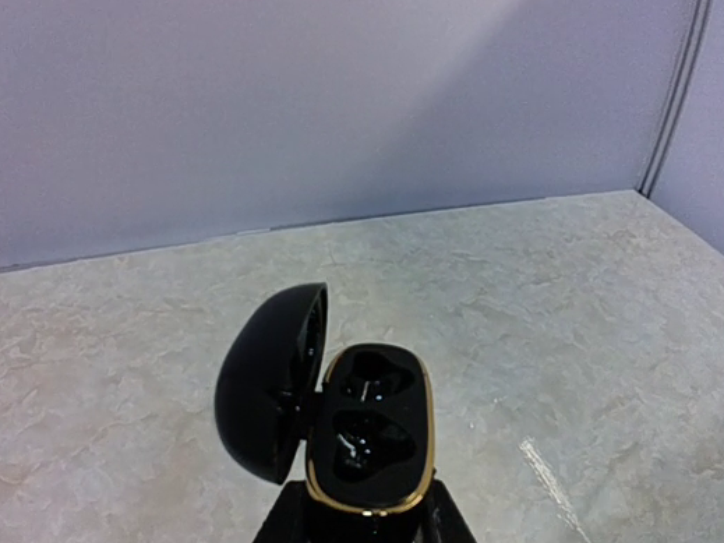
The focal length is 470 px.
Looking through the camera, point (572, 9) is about 580 mm away.
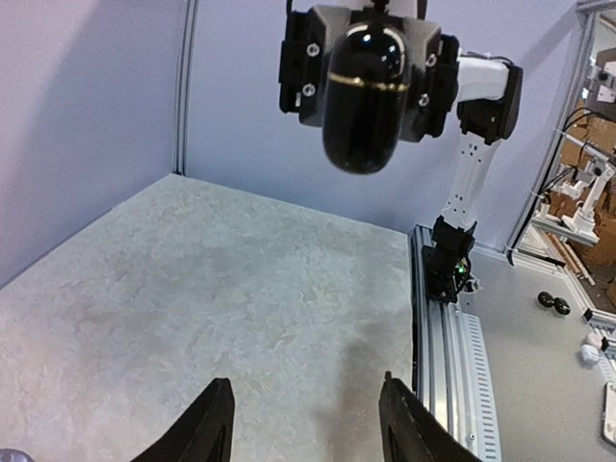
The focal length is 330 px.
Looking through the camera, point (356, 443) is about 343 mm away.
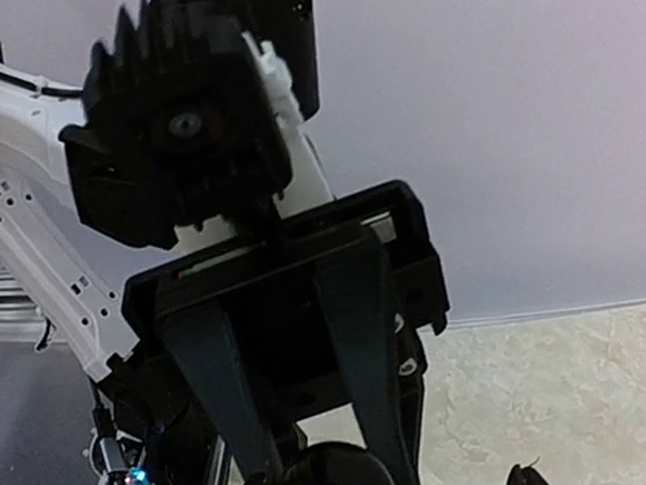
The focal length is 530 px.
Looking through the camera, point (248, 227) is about 166 mm away.
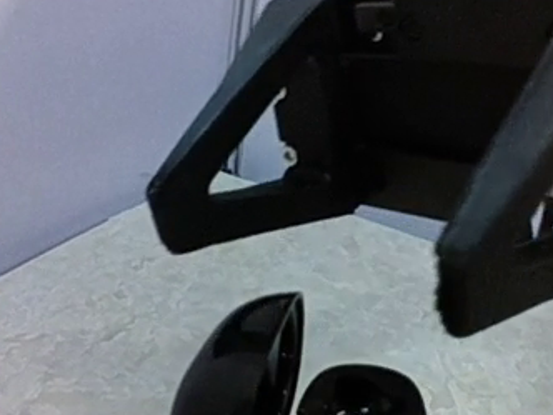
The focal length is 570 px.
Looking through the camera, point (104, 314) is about 594 mm away.
